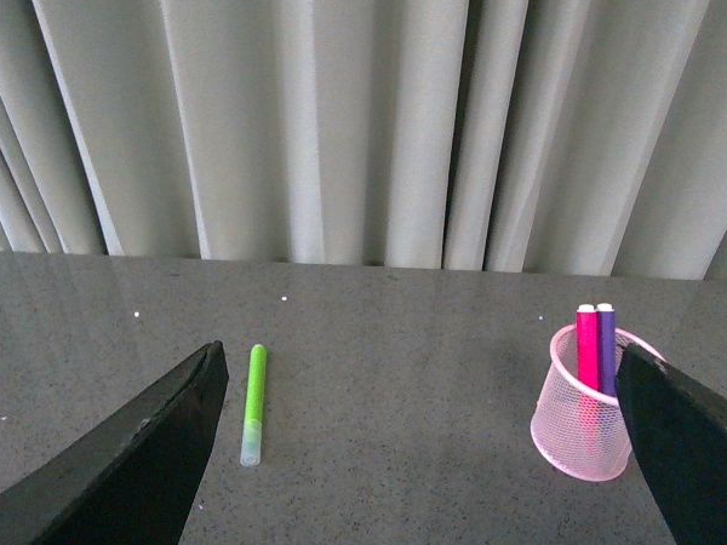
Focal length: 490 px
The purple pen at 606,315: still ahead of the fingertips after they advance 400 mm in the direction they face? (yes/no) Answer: No.
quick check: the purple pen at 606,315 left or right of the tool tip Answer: right
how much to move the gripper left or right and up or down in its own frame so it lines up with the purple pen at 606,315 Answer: Right 162 mm and down 141 mm.
